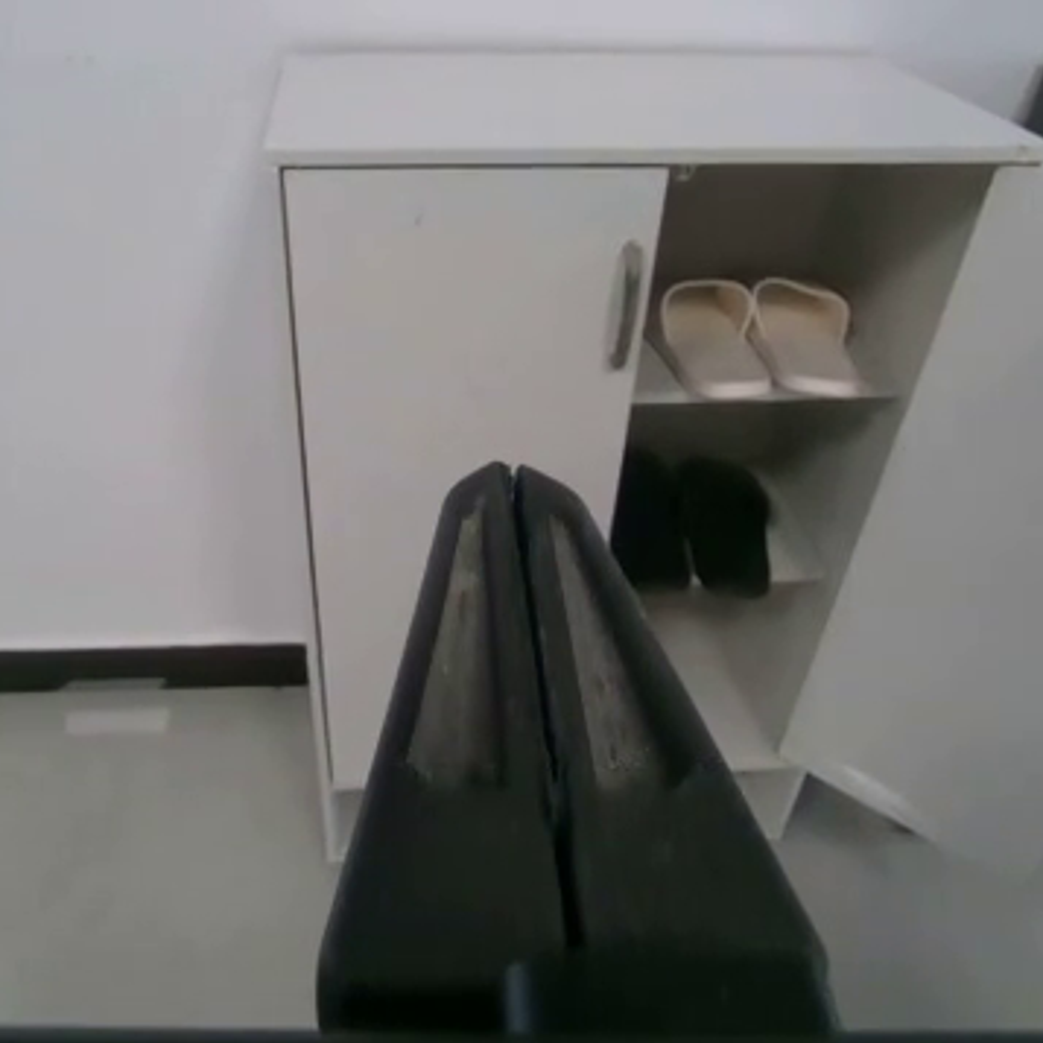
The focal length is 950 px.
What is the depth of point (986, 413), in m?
0.603
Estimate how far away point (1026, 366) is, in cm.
57.5
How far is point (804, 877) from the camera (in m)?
0.885
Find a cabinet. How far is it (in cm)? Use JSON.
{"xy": [641, 118], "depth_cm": 54.8}
